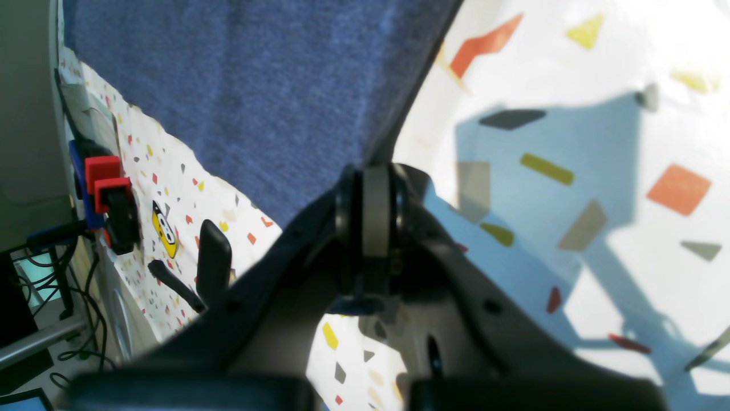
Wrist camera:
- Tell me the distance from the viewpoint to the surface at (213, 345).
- about 5.5 centimetres
